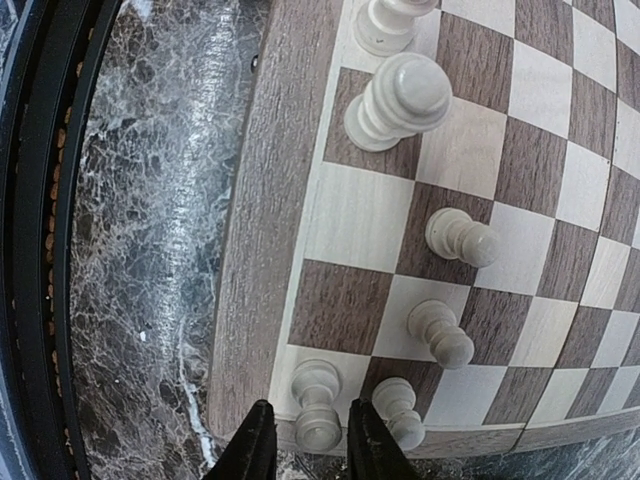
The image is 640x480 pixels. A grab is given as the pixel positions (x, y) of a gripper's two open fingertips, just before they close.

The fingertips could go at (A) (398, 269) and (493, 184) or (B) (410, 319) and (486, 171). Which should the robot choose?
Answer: A

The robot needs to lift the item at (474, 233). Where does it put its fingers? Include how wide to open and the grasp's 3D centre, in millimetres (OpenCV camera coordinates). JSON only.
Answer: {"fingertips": [[445, 284], [459, 181]], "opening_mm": 33, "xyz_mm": [44, -2, 100]}

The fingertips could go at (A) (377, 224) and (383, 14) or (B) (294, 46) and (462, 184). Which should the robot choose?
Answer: B

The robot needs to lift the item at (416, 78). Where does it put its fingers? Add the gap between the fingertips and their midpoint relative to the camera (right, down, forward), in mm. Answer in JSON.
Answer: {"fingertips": [[333, 59], [426, 173]], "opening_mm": 38, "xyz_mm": [18, -32, 82]}

